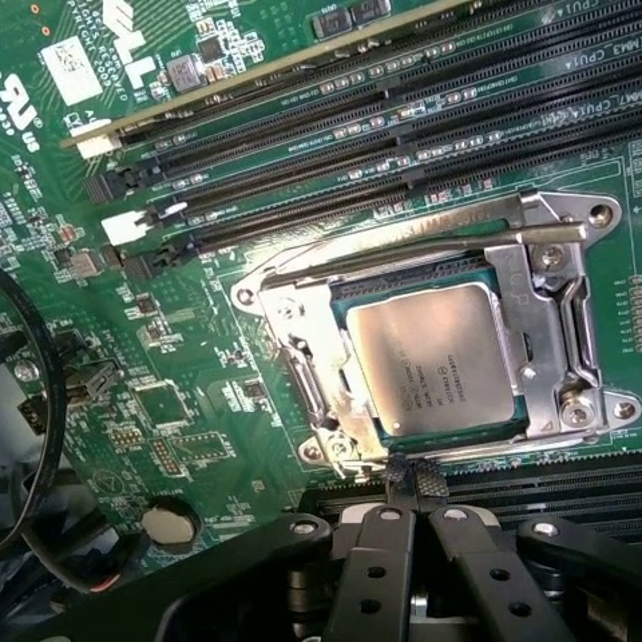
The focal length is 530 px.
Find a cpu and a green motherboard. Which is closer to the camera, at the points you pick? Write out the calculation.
Cpu: at (431, 368), depth ≈ 14.0 cm
Green motherboard: at (211, 401), depth ≈ 16.9 cm
Comparison: 14.0 < 16.9
Closer to the camera: cpu
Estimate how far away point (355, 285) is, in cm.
13.9
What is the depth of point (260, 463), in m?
0.178
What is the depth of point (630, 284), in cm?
12.9
